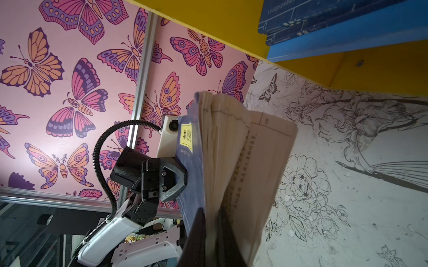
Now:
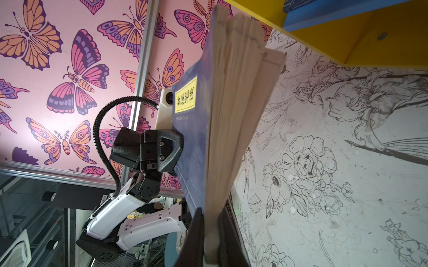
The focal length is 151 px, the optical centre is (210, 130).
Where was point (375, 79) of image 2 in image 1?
[358, 102]
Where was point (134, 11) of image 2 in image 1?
[132, 40]
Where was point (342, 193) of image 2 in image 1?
[337, 216]
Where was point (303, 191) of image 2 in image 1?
[300, 213]
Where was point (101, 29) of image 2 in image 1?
[101, 57]
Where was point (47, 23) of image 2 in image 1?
[50, 54]
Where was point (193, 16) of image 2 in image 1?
[188, 42]
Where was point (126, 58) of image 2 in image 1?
[125, 83]
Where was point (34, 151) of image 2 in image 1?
[31, 176]
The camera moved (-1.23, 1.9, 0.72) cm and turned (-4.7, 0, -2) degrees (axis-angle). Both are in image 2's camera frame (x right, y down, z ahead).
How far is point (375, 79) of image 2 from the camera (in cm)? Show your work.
Same point in image 1: (358, 102)
Lens distortion: small
Corrected for the turn = (358, 102) rotated by (4.7, 0, 2) degrees = (362, 94)
Parallax in y = 94 − 79 = 15 px
Pixels from centre = 94 − 130 = -36 px
Depth = (focal length × move down − pixels from centre × move ahead) ÷ parallax = (151 × 1.9 − (-36) × 0.72) ÷ 15 = (286.9 − (-25.92)) ÷ 15 = 312.82 ÷ 15 = 20.9 cm
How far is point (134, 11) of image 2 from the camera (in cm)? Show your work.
Same point in image 1: (132, 40)
Lens distortion: small, but non-square pixels can throw off triangulation
Depth ≈ 49.1 cm
